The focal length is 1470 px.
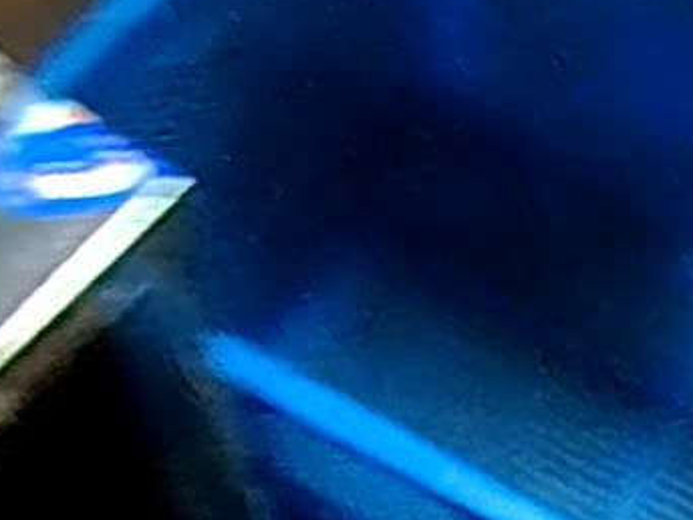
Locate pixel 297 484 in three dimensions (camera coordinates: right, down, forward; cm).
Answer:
(-3.0, 14.1, 95.5)

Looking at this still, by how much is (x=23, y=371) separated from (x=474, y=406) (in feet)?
2.761

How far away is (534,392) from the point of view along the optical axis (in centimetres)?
138.2

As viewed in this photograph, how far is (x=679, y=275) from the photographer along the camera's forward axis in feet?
4.448

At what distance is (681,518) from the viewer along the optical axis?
53.05 inches

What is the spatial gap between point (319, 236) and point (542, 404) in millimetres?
265

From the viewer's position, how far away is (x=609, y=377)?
4.502ft

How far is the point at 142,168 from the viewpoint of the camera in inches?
24.40

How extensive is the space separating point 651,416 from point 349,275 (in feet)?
1.015

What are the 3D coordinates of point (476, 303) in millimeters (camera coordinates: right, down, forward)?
(122, 40, 1382)

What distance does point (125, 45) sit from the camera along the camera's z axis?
41.38 inches

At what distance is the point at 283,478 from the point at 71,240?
0.381m

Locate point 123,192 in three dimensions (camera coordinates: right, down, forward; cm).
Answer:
(-9.1, -2.8, 61.6)

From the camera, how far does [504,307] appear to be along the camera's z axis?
138.2 centimetres

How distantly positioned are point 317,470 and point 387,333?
1.497ft

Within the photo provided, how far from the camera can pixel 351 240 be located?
1.333 metres

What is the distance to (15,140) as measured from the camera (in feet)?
2.097

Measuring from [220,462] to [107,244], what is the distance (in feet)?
1.257
